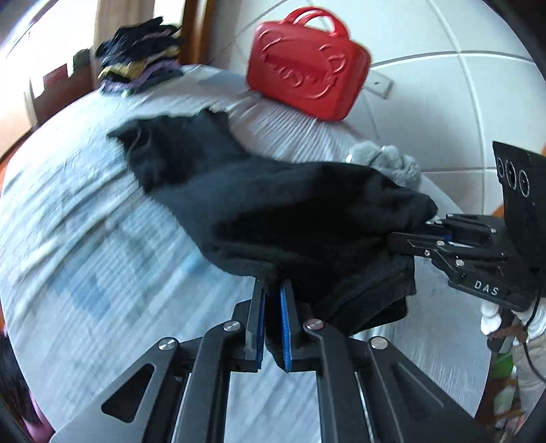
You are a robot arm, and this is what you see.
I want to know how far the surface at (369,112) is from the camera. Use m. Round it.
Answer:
0.64
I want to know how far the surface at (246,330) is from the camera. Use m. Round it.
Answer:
0.08
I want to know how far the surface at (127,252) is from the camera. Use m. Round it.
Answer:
0.21
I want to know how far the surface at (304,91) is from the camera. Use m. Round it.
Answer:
0.42
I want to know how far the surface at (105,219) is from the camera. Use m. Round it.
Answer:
0.23
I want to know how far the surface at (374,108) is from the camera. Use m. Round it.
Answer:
0.61
